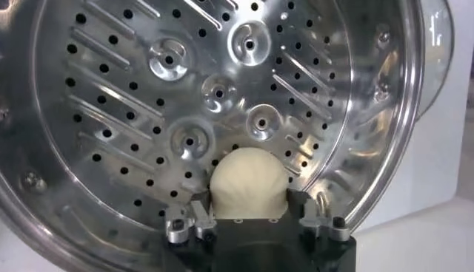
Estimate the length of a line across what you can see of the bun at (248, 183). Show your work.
Actual span ≈ 7.5 cm
Edges: (209, 182), (288, 184)
Span in pixels = √((288 - 209)² + (184 - 182)²) = 79 px
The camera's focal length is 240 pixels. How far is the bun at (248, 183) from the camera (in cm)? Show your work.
Depth = focal length · actual span / span in pixels = 240 · 7.5 / 79 = 22.8 cm
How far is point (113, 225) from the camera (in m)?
0.190
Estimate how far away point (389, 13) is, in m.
0.190
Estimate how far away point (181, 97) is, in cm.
20.9
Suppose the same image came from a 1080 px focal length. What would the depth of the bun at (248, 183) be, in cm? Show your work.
Depth = focal length · actual span / span in pixels = 1080 · 7.5 / 79 = 102.5 cm
